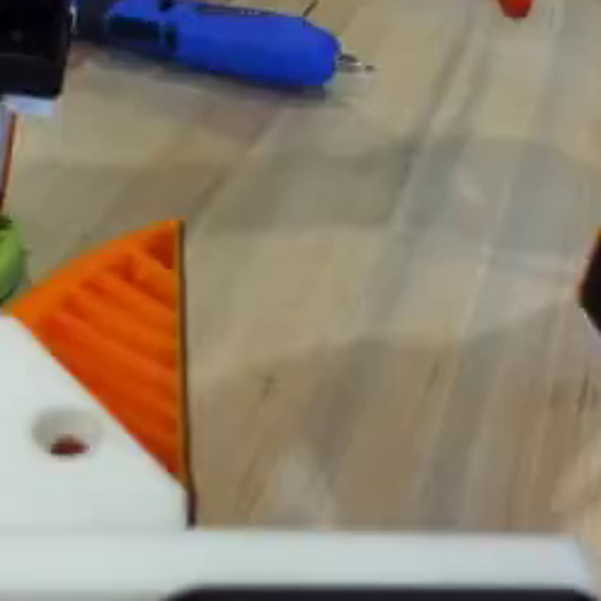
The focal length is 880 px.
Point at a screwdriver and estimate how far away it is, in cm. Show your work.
Pixel: (238, 42)
Edges: (213, 70), (224, 5)
Apparent size = sqrt((224 - 213)^2 + (70 - 5)^2) = 66 px
Physical size: about 4.2 cm
Distance from the camera = focal length * physical size / apparent size = 880 * 4.2 / 66 = 56.0 cm
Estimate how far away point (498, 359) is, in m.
0.395
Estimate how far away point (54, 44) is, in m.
0.311
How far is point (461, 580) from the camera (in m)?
0.100
